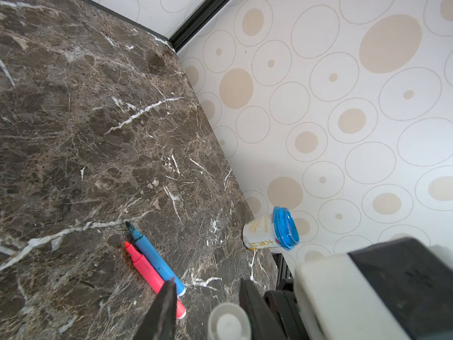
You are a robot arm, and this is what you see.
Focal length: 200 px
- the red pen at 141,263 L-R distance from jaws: Left 79mm.
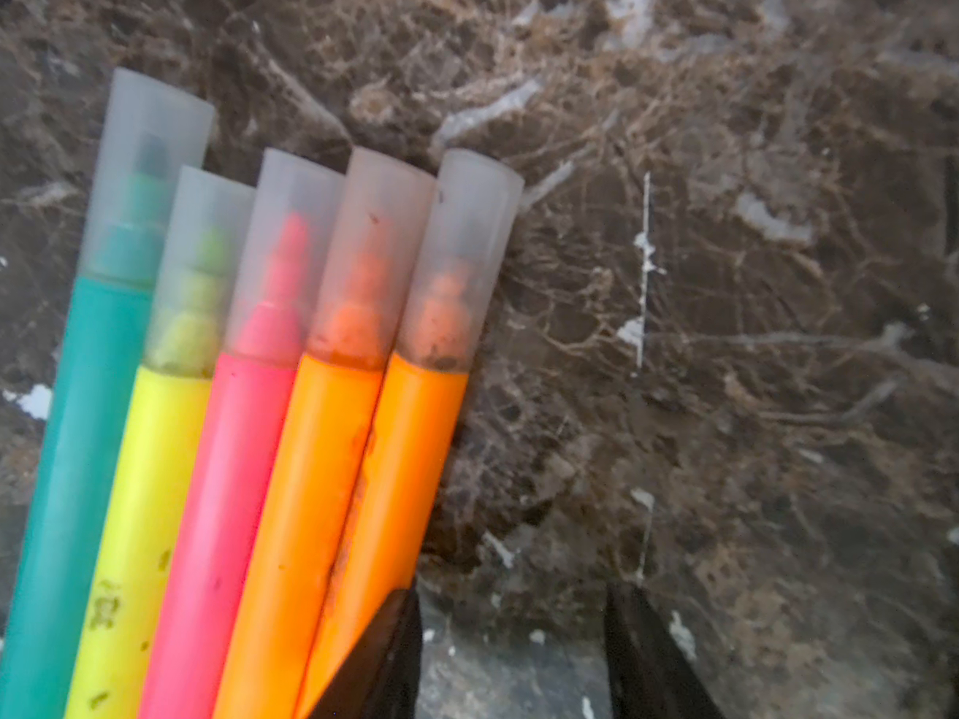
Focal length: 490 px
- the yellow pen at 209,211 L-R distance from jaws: Left 57mm.
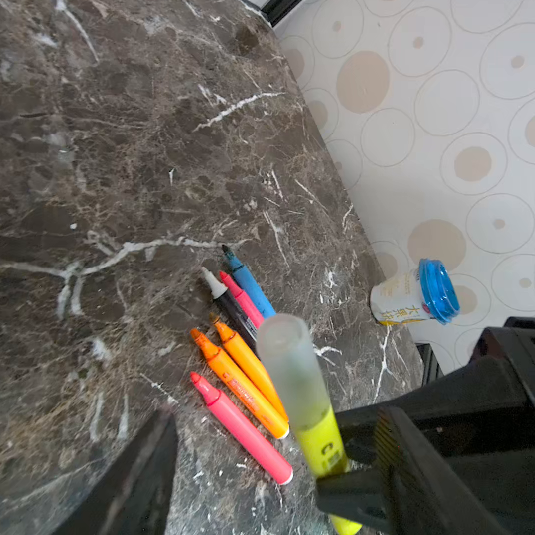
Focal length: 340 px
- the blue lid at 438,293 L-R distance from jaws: Right 232mm.
